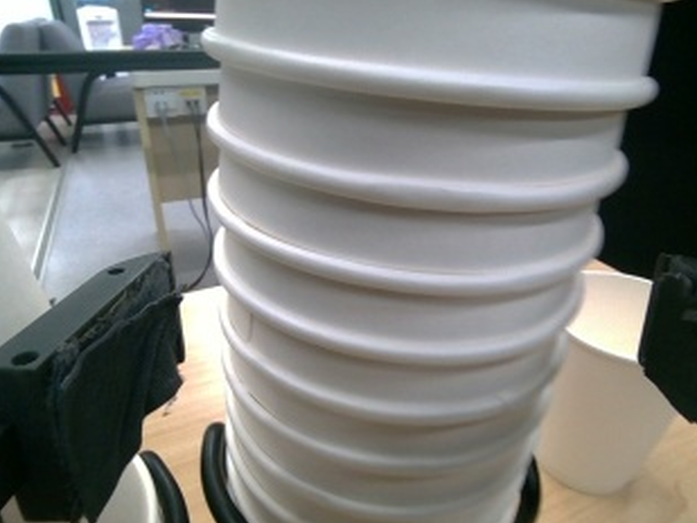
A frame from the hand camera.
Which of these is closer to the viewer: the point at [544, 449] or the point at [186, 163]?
The point at [544, 449]
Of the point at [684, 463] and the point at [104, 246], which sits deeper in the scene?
The point at [104, 246]
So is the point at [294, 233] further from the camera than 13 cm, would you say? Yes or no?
No
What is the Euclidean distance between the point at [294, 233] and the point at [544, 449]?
Approximately 27.3 cm
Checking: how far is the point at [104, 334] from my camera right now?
Approximately 7.2 cm
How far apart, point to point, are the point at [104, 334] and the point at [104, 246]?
Approximately 213.9 cm
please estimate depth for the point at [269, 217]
Approximately 7.4 cm
